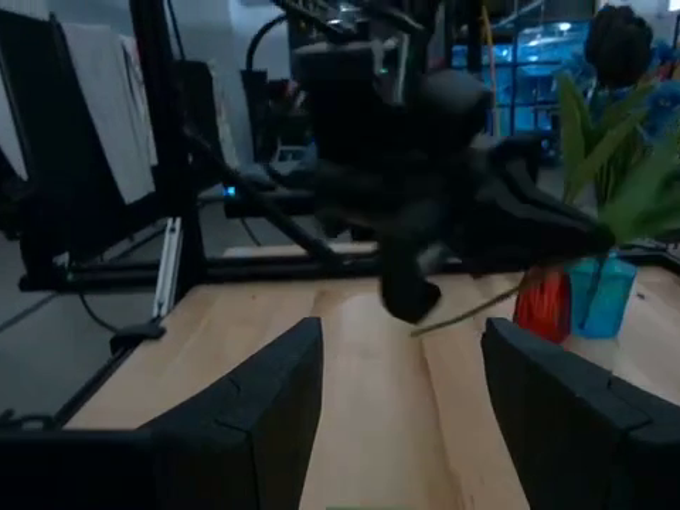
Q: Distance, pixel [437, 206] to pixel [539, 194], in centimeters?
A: 8.0
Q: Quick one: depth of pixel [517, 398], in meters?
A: 0.084
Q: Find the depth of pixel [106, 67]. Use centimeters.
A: 346.6
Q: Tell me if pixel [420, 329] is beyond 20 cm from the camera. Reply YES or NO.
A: YES
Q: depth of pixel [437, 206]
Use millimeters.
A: 256
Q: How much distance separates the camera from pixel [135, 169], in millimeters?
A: 3799
